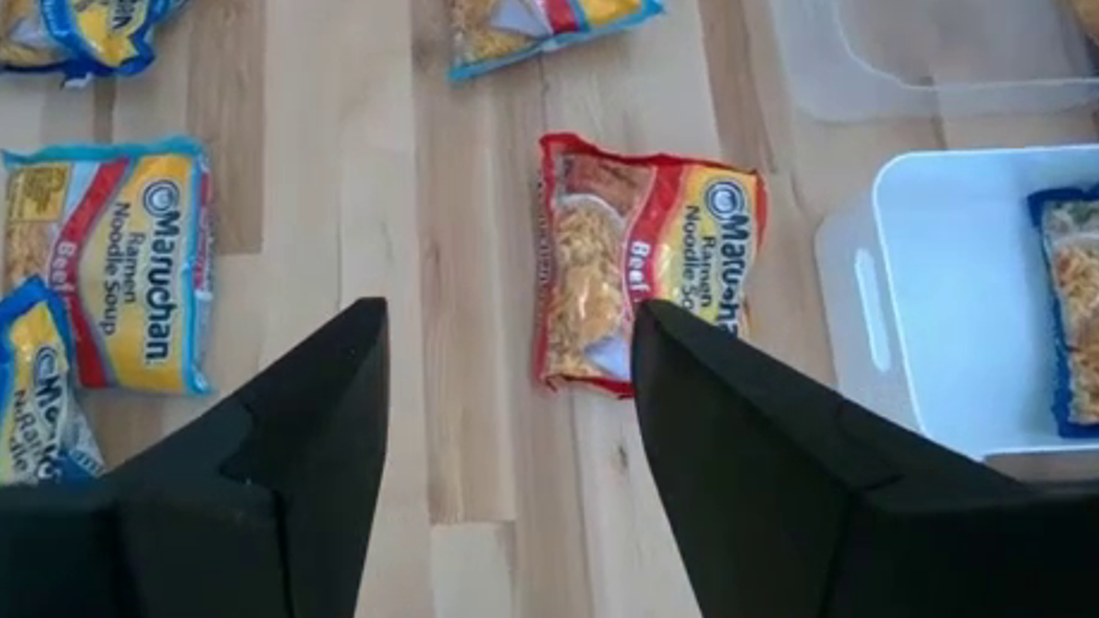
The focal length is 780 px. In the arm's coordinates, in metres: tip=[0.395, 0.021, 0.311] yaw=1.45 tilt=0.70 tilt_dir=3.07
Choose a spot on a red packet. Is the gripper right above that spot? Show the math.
Red packet: at (645, 255)
Spot straight below the gripper: (478, 437)
Gap right in the picture: about 0.086 m
Gap up in the picture: about 0.089 m
Picture right, in the arm's axes = (cos(yaw), sin(yaw)) = (cos(1.45), sin(1.45)) = (0.121, 0.993)
Picture up, in the arm's axes = (-sin(yaw), cos(yaw)) = (-0.993, 0.121)
Move = gap right * picture right + gap up * picture up = 0.086 * (0.121, 0.993) + 0.089 * (-0.993, 0.121) = (-0.078, 0.096) m
Goal = tip + move = (0.395, 0.021) + (-0.078, 0.096) = (0.317, 0.117) m
Length of the move = sqrt((-0.078)^2 + 0.096^2) = 0.124 m
Lined up (within 0.02 m)? 0.124 >= 0.02, so no
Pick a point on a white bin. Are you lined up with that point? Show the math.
White bin: at (949, 317)
Spot straight below the gripper: (478, 437)
Gap right in the picture: about 0.254 m
Gap up in the picture: about 0.062 m
Picture right, in the arm's axes = (cos(yaw), sin(yaw)) = (cos(1.45), sin(1.45)) = (0.121, 0.993)
Picture up, in the arm's axes = (-sin(yaw), cos(yaw)) = (-0.993, 0.121)
Move = gap right * picture right + gap up * picture up = 0.254 * (0.121, 0.993) + 0.062 * (-0.993, 0.121) = (-0.031, 0.260) m
Goal = tip + move = (0.395, 0.021) + (-0.031, 0.260) = (0.364, 0.281) m
Length of the move = sqrt((-0.031)^2 + 0.260^2) = 0.262 m
Lined up (within 0.02 m)? 0.262 >= 0.02, so no
